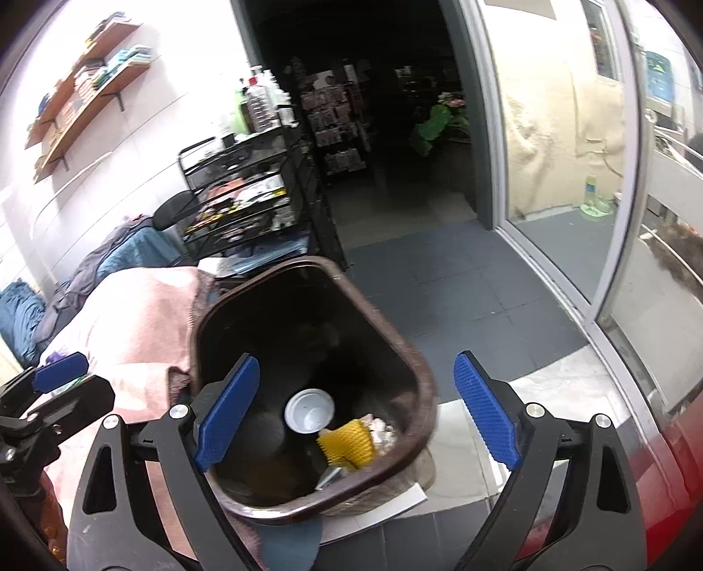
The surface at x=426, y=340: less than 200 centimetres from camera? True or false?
True
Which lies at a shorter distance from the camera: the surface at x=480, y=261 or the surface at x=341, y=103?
The surface at x=480, y=261
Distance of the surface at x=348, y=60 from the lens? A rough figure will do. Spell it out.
Two hundred forty-seven centimetres
